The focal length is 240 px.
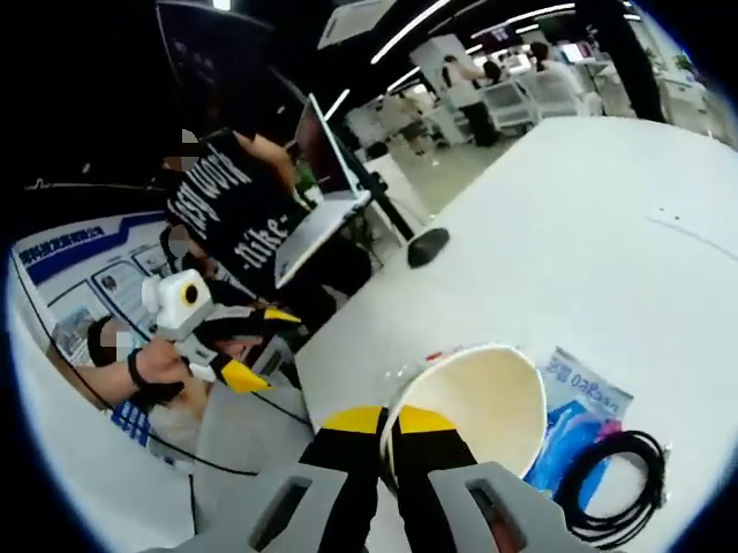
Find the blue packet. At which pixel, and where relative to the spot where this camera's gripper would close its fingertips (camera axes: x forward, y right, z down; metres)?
[567,429], offset (-0.002, 0.134, 0.054)

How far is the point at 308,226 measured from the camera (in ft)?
1.982

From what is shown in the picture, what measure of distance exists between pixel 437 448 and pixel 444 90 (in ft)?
10.918

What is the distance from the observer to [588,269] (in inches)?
9.05

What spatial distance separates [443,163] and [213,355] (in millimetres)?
3576

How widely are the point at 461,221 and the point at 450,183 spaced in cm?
226.7

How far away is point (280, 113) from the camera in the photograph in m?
3.405

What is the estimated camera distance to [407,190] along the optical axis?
5.980ft

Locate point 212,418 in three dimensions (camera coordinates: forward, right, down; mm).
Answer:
(259, -248, 191)

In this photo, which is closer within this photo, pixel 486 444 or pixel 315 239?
pixel 486 444

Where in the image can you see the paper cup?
[479, 403]

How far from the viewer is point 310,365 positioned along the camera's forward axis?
1.467 feet

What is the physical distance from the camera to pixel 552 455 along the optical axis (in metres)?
0.121

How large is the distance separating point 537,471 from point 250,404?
38.6 cm

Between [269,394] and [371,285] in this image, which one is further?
[371,285]

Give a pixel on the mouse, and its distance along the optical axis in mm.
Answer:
(428, 244), 447 mm

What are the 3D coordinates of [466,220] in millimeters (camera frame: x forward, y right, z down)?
(469, 175, -142)

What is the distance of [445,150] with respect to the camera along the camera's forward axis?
11.496 ft

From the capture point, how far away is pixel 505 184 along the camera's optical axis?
475mm

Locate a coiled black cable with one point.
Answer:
[614,484]

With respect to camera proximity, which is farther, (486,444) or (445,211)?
(445,211)

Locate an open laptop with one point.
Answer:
(324,207)
